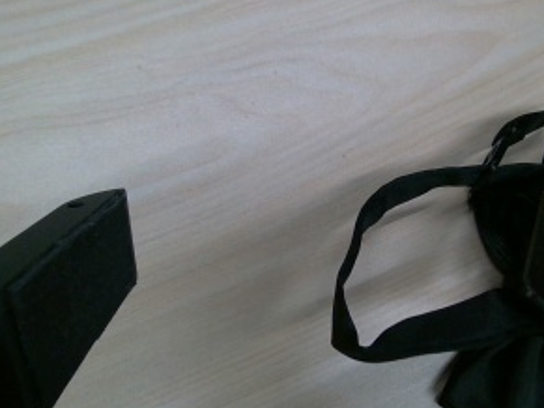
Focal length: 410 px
If you measured straight from the spot at pixel (0,156) to the spot at pixel (270,377) with a ruler, what would you get in m? Return JSON.
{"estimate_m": 0.125}
How far is the spot at pixel (387,242) from where the picture was taken in m? Return JSON.
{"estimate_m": 0.153}
Can you tell how far the spot at pixel (404,259) is from the camera in m? Return JSON.
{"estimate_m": 0.152}
From the spot at pixel (451,386), how far is the spot at pixel (387,242) in m? Return JSON.
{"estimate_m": 0.056}
In three-dimensional space, how far apart are the spot at pixel (186,395) and the spot at pixel (404,259) in m? Return JSON.
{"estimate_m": 0.093}
